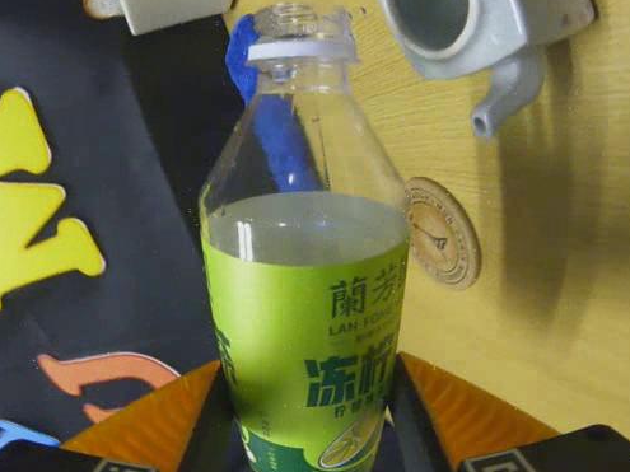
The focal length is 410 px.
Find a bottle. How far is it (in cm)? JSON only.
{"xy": [306, 233], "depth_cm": 9.3}
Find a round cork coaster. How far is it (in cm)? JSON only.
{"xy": [441, 227], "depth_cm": 29.1}
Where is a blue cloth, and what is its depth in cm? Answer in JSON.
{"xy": [278, 127], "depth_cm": 10.0}
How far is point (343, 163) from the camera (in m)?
0.099
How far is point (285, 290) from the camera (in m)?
0.094
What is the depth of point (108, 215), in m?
0.539
